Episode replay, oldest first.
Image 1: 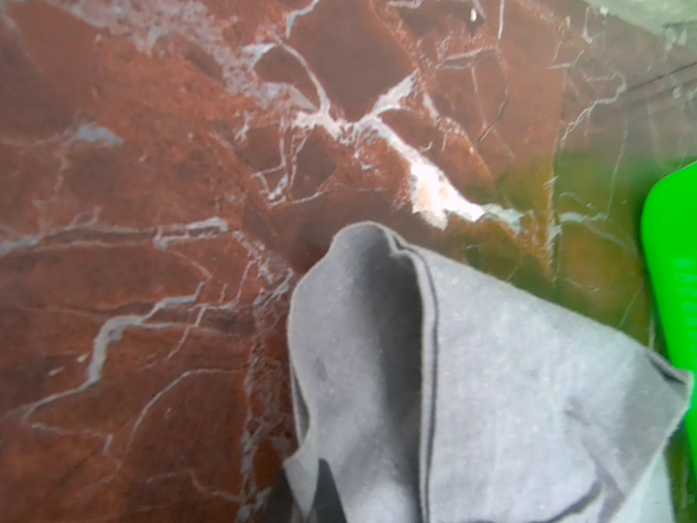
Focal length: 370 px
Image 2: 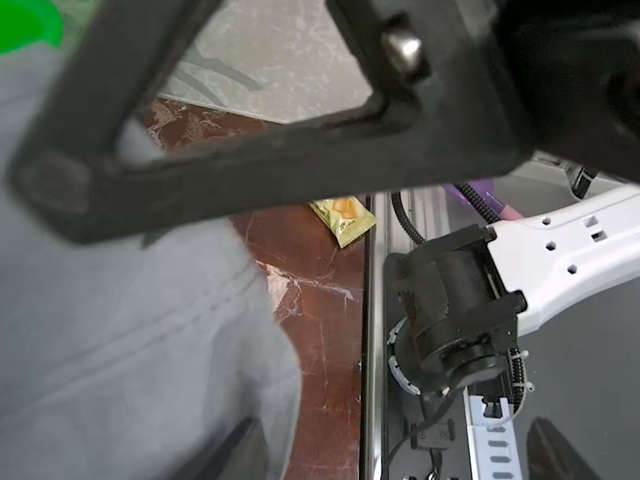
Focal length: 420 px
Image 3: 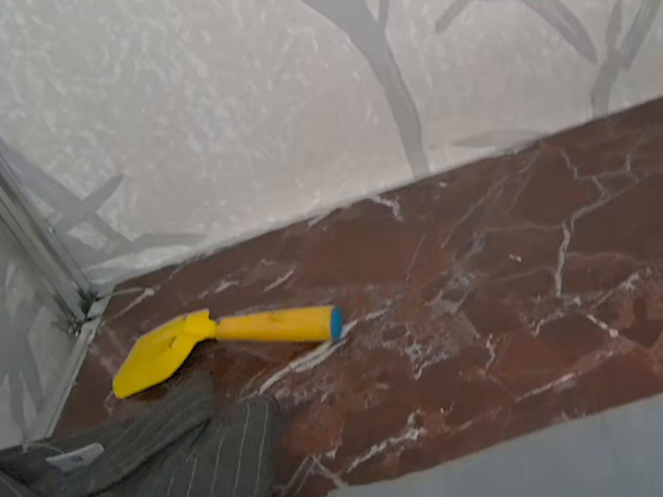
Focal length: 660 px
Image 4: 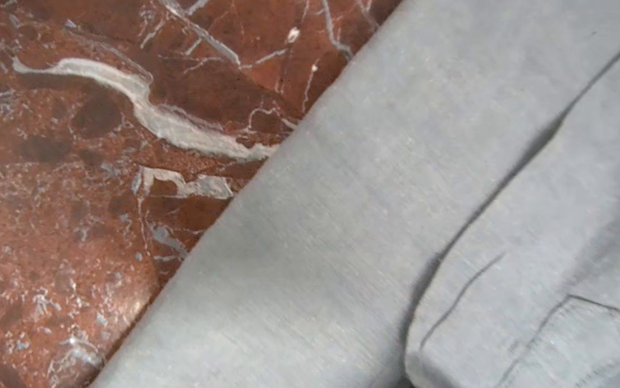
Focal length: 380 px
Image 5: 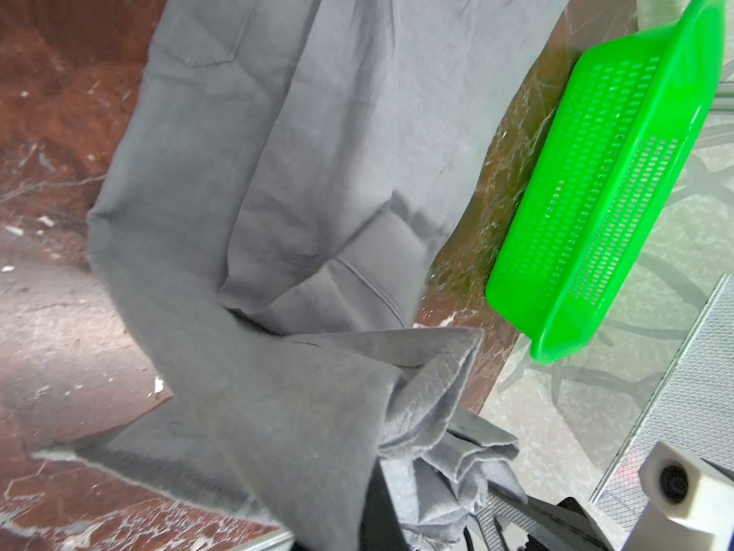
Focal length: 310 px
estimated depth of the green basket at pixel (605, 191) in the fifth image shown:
31.3 cm
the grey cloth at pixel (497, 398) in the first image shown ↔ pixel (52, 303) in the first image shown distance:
11.7 cm
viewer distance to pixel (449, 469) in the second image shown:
33.0 cm
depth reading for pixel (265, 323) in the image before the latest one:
14.6 cm
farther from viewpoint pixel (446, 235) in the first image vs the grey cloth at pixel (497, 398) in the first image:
pixel (446, 235) in the first image
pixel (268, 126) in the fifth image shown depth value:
17.4 cm
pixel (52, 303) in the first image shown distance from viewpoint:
7.2 cm
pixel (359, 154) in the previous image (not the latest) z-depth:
14.3 cm
